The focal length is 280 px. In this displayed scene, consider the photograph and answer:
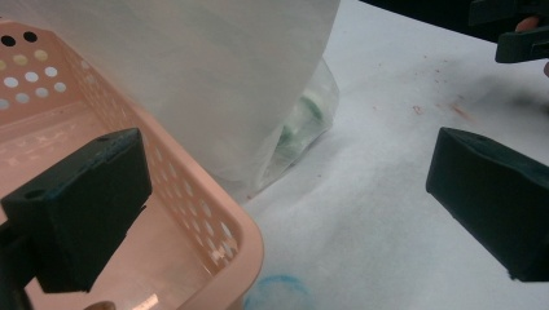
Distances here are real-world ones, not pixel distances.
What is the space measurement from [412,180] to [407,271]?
3.15 inches

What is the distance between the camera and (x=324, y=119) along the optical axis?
276mm

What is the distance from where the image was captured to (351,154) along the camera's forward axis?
247 millimetres

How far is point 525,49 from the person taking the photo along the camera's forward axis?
24.6 centimetres

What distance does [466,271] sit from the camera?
0.580 feet

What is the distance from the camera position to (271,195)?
0.214 meters

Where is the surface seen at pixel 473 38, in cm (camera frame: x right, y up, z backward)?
(31.1, 18.5, -43.7)

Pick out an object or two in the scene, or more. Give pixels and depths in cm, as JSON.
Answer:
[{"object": "bag", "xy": [214, 78], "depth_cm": 16.0}]

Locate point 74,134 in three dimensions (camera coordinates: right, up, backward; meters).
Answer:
(-0.179, 0.018, -0.249)

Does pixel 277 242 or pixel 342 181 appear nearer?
pixel 277 242

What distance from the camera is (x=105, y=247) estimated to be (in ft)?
0.218

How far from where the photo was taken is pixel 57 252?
0.179 ft

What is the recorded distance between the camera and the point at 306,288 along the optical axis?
16.7 cm

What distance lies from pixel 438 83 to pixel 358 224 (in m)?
0.237

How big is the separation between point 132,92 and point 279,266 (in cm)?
13.4

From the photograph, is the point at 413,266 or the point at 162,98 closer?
the point at 162,98

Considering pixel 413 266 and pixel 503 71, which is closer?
pixel 413 266

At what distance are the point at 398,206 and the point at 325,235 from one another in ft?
0.207
